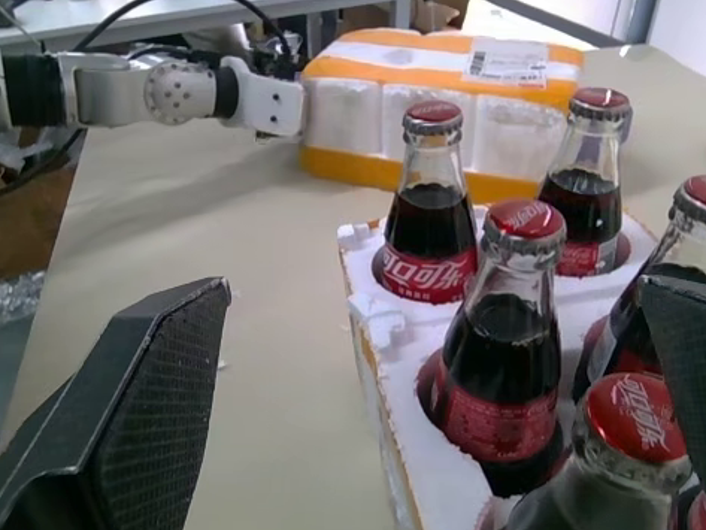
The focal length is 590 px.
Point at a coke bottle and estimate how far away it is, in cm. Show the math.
Pixel: (427, 259)
Endpoints: (418, 299), (458, 109)
Size in the image = sqrt((458 - 418)^2 + (299 - 109)^2) = 194 px
Real size: about 9.5 cm
Depth = focal length * real size / size in the image = 590 * 9.5 / 194 = 28.9 cm
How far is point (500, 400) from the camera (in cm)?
21.5
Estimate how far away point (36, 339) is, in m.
0.44
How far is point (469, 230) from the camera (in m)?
0.30
